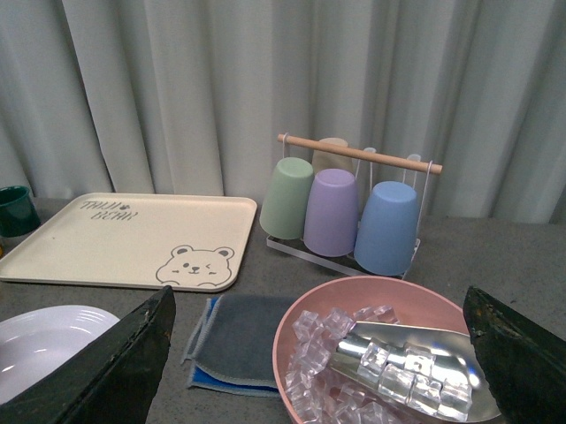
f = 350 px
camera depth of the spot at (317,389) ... 314 mm
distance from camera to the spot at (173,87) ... 593 mm
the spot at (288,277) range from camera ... 533 mm
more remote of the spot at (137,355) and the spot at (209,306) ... the spot at (209,306)
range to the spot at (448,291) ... 509 mm
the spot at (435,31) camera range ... 540 mm
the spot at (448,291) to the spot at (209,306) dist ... 341 mm
